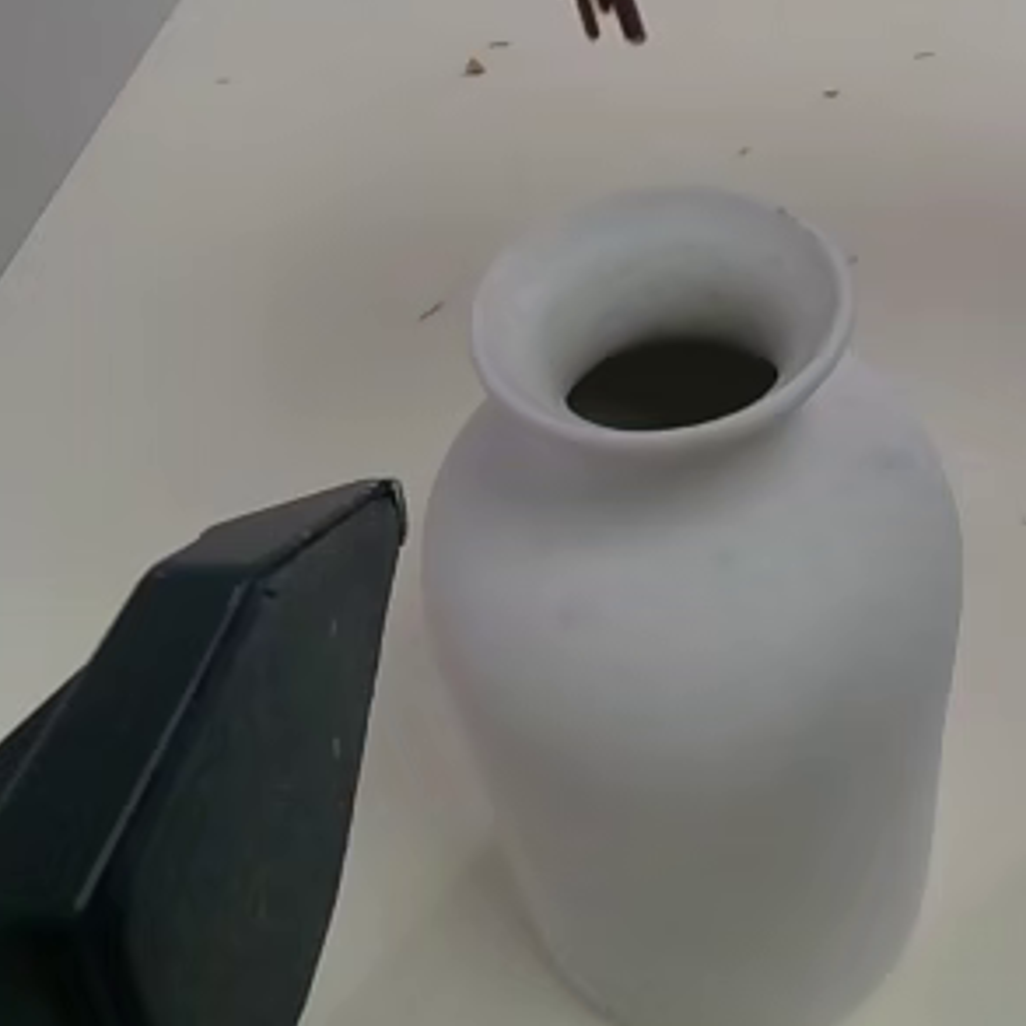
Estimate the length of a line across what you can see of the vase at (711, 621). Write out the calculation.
Physical size ≈ 7.0 cm
Opposite edges: (428, 621), (957, 621)
Size in pixels = 957 − 428 = 529 px
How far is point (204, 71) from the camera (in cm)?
45.6
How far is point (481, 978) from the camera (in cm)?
24.3
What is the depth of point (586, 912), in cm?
20.3
